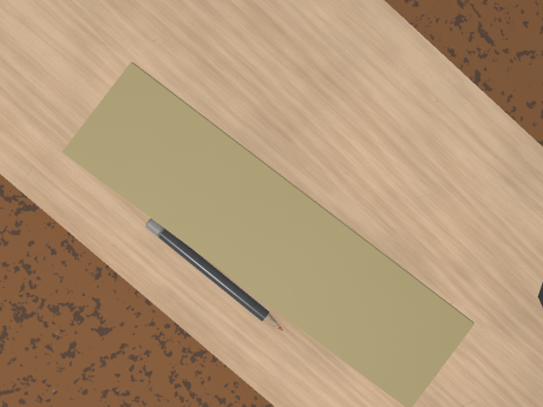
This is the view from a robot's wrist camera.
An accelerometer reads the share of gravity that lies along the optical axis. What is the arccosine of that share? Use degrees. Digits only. 2
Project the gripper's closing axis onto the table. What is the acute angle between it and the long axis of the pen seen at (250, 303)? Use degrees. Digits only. 41
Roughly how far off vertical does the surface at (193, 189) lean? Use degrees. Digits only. 90
